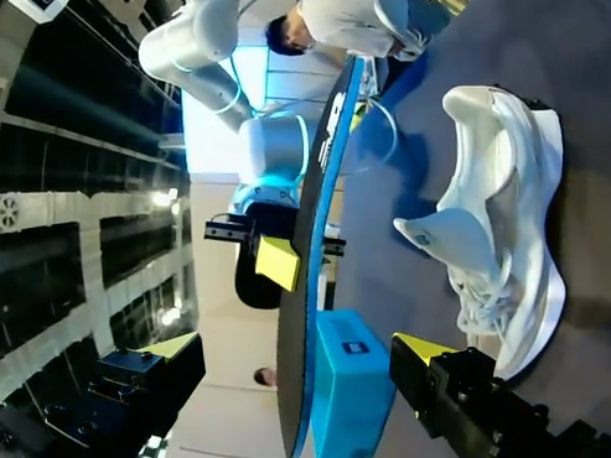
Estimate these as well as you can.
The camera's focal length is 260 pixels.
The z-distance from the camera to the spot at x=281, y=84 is 180 cm.
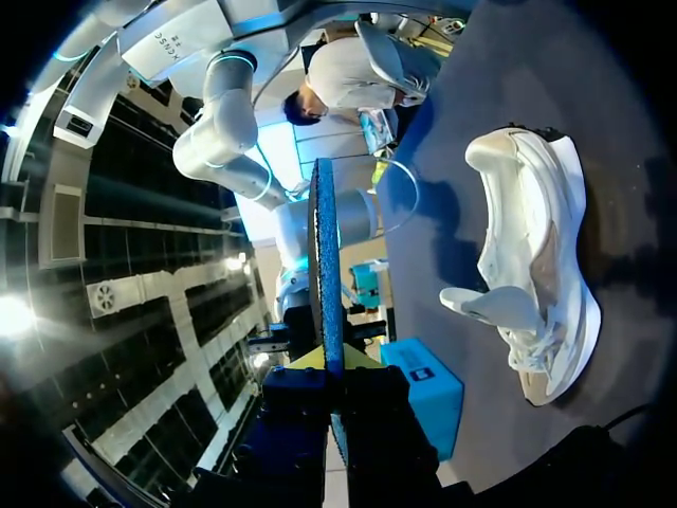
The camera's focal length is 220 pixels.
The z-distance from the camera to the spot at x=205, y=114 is 32 cm.
